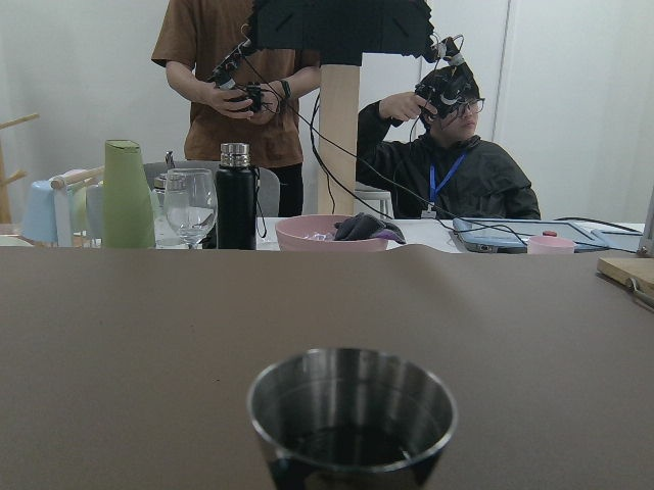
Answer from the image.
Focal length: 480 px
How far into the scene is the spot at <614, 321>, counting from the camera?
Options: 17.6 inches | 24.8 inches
17.6 inches
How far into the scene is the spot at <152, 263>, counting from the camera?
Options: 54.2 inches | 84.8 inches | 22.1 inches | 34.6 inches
22.1 inches
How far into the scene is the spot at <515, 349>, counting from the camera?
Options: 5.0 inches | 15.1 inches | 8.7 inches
15.1 inches
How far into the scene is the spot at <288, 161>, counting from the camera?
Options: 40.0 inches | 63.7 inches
63.7 inches
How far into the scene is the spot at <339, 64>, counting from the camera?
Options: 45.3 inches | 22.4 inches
45.3 inches
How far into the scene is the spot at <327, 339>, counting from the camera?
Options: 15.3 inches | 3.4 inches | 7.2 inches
15.3 inches
